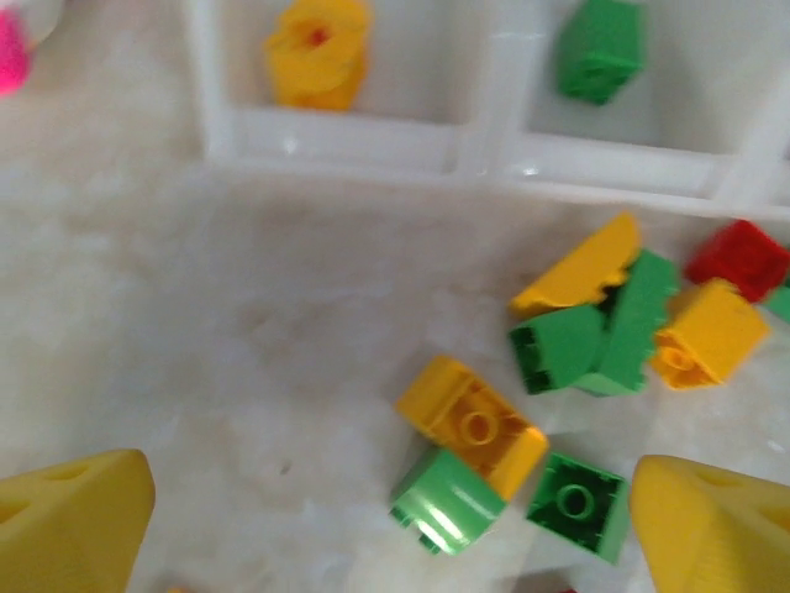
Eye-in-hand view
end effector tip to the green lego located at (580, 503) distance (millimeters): 139
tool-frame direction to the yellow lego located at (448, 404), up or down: down
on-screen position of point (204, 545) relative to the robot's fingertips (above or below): below
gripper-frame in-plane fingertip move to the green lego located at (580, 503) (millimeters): right: 78 / down: 89
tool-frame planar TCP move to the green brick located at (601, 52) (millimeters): right: 103 / up: 78
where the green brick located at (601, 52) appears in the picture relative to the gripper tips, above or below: above
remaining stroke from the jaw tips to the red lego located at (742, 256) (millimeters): 149
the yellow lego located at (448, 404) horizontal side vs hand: right
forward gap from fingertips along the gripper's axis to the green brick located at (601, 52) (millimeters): 197
